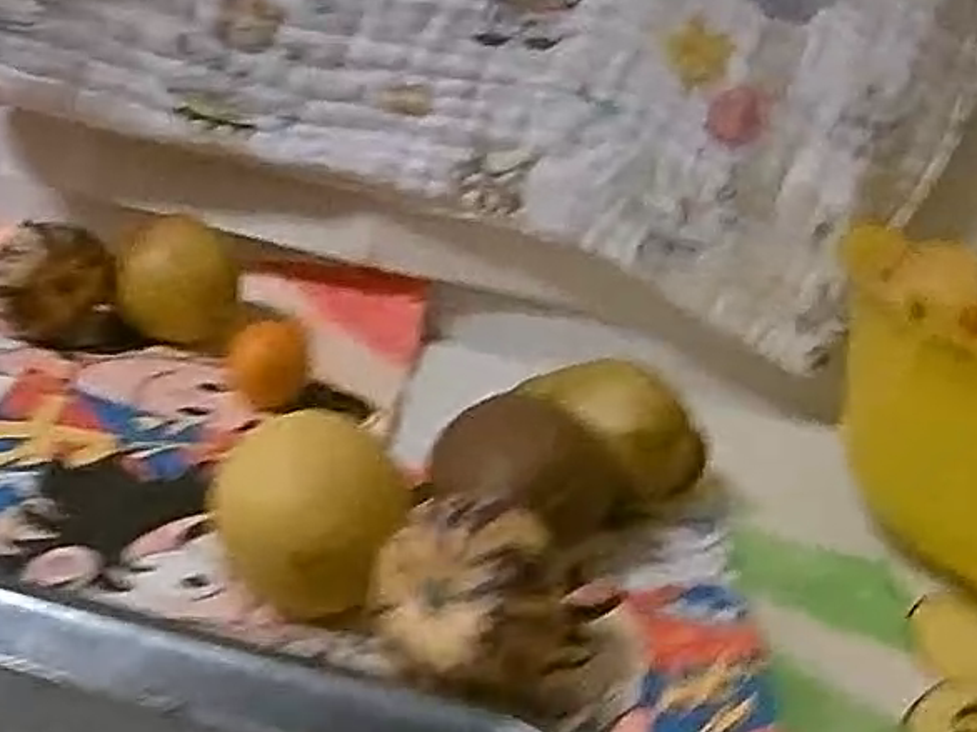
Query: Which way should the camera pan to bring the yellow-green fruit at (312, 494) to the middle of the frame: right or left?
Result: left
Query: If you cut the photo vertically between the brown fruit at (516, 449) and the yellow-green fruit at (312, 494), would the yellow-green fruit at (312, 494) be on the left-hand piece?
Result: yes
